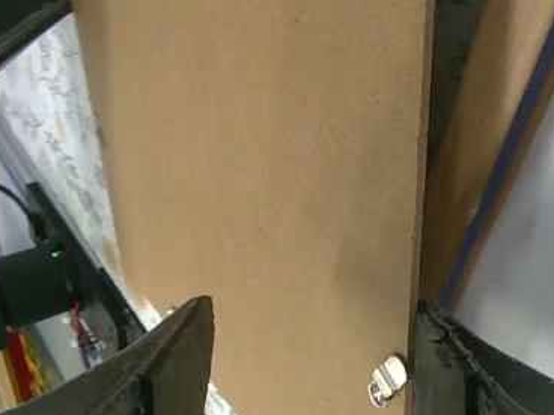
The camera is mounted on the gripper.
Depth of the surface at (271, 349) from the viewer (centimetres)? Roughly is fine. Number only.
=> 24
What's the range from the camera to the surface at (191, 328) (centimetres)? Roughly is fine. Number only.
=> 12
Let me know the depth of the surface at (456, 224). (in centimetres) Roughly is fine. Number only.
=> 15
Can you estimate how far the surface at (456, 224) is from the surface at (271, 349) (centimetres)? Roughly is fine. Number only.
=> 12
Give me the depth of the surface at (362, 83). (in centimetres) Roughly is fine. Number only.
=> 15
